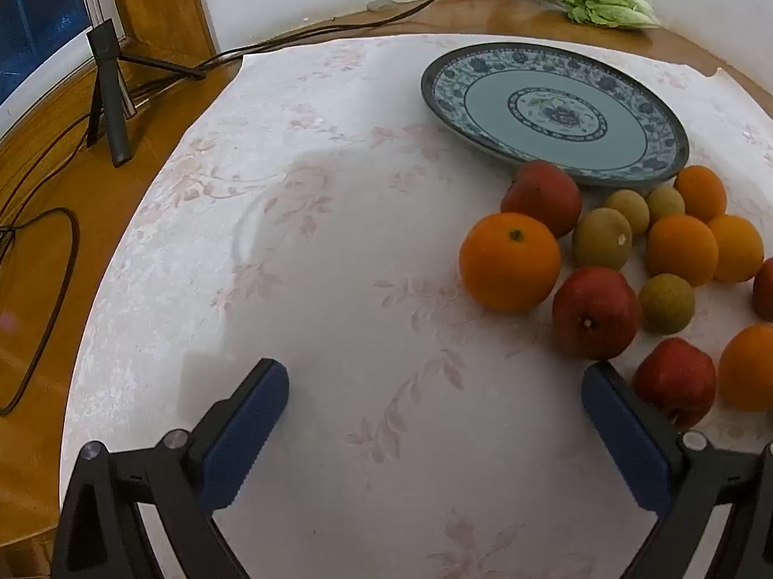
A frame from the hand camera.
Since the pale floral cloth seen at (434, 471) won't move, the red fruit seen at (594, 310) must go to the left in the image to meet it.
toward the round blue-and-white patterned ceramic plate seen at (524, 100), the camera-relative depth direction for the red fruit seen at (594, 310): farther
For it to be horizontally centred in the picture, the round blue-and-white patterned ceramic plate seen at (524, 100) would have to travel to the left.
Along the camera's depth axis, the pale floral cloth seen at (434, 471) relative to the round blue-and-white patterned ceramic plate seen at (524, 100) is closer.
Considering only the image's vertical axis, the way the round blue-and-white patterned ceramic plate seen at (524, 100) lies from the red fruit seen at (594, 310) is up.
